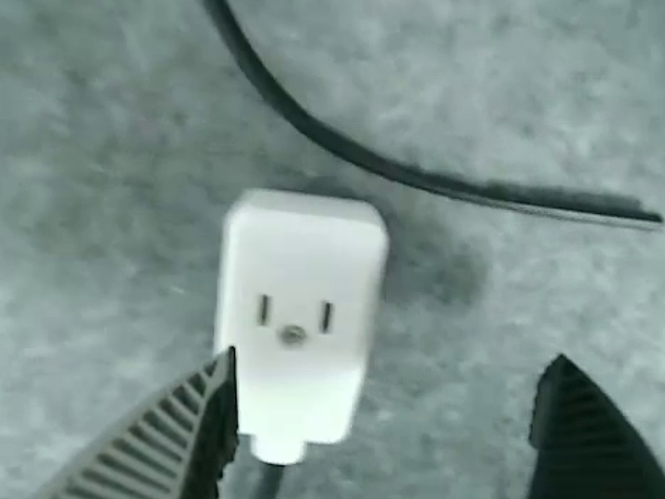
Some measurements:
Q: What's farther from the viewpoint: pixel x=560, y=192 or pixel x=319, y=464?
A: Pixel x=319, y=464.
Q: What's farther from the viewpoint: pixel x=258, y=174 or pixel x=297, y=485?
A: Pixel x=297, y=485.
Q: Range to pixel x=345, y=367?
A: 5 inches.
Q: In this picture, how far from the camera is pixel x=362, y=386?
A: 6 inches.
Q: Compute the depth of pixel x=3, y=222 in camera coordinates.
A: 5 inches.
